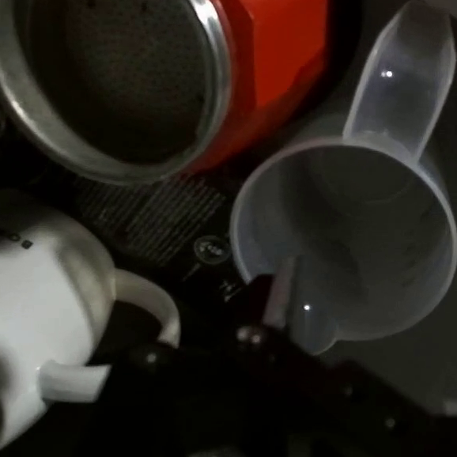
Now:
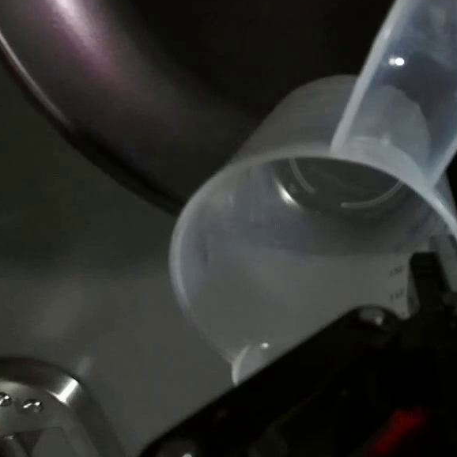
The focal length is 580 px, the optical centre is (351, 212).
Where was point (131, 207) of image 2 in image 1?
out of view
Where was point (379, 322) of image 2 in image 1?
on the gripper
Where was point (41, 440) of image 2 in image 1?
out of view
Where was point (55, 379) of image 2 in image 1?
out of view
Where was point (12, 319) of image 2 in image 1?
out of view
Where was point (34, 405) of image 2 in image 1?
out of view
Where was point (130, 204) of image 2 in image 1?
out of view
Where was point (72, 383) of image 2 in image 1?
out of view
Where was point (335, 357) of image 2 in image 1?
on the gripper
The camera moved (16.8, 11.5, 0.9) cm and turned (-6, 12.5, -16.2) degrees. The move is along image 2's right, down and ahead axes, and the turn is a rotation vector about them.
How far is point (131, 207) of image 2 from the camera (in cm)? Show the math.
In image 1: out of view, so can't triangulate
Depth by eye ≈ 35.9 cm
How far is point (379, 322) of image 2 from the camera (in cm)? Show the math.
In image 1: it moves with the camera, so can't triangulate
Depth by eye ≈ 11.7 cm
